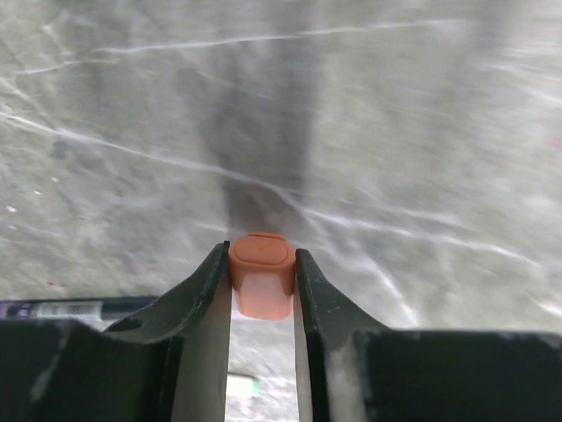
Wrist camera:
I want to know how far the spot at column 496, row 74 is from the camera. 11.2 cm.
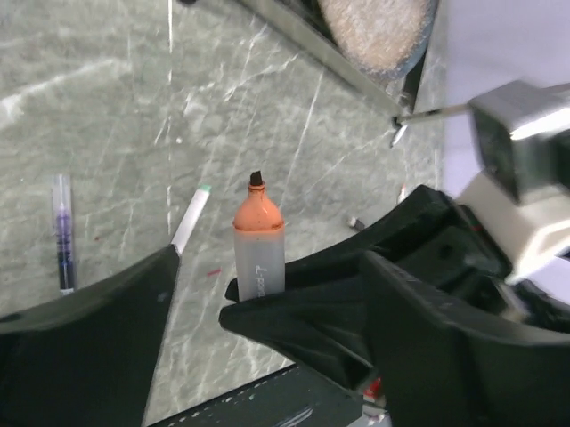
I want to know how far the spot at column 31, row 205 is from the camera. 24.1 cm.
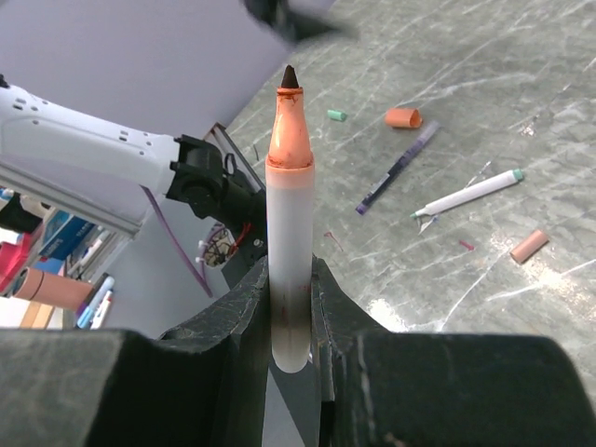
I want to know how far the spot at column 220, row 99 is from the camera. 75.9 cm.
